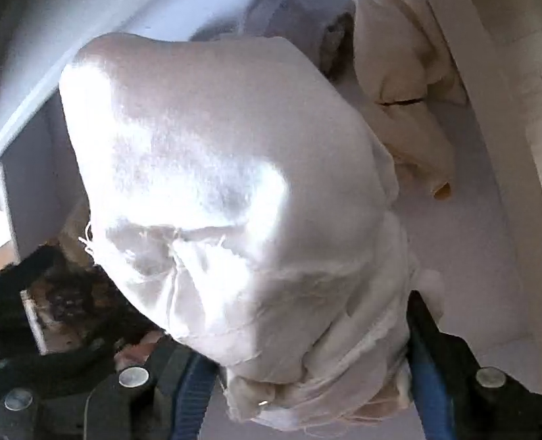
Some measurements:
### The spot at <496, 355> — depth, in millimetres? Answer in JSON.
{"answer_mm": 194}

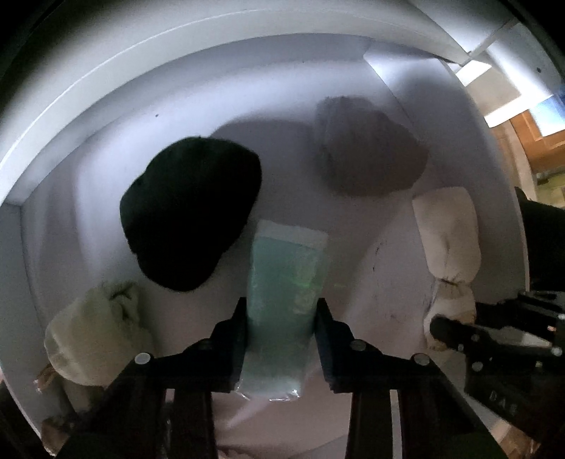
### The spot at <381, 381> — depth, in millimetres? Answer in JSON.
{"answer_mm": 59}

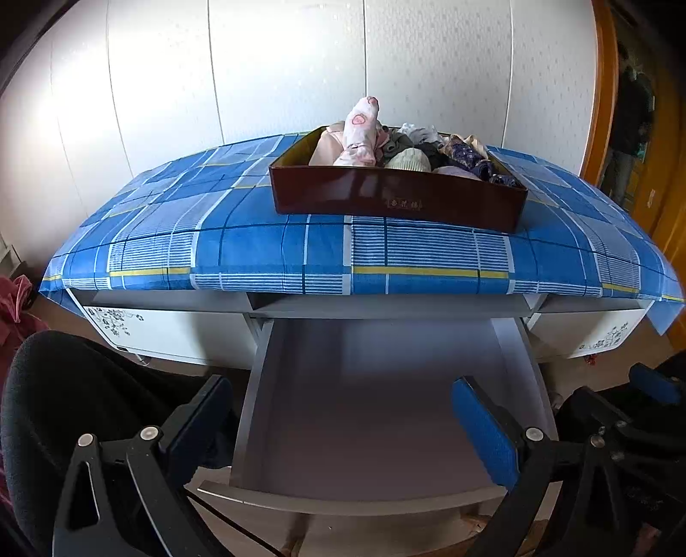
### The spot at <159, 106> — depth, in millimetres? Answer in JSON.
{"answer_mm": 480}

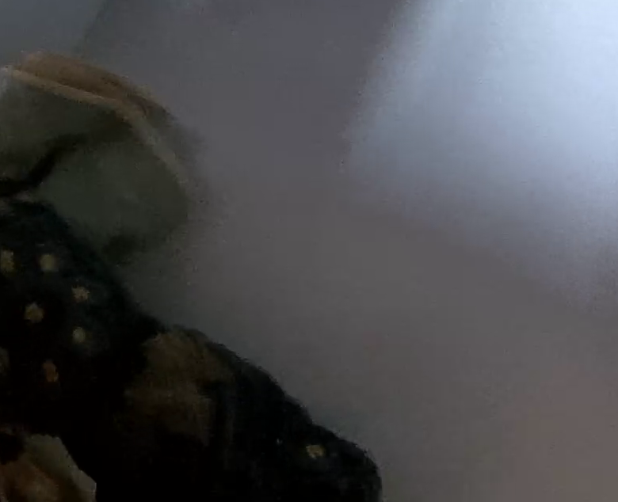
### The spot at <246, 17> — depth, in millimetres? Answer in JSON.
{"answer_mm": 158}

